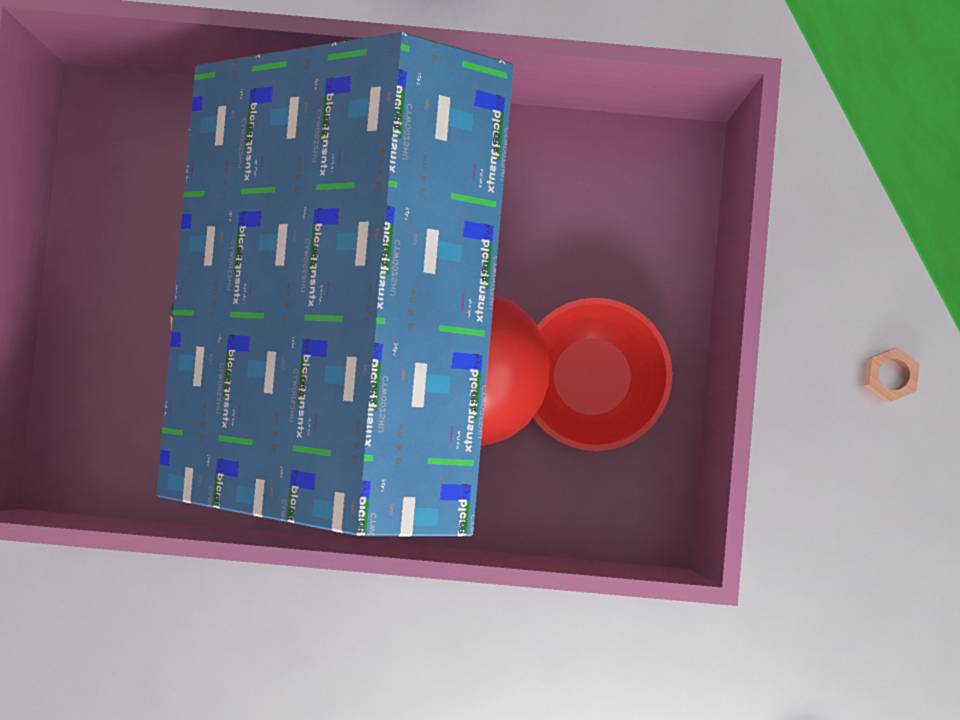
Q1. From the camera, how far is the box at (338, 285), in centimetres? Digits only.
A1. 68.3

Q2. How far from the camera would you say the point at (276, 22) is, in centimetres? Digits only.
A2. 77.9

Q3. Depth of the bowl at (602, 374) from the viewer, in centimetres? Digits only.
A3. 88.3

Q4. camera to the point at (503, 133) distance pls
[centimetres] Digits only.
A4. 70.7

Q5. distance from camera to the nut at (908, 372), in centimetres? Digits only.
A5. 88.0

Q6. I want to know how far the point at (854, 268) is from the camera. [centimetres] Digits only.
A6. 89.4

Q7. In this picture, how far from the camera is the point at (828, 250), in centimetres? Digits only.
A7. 89.4

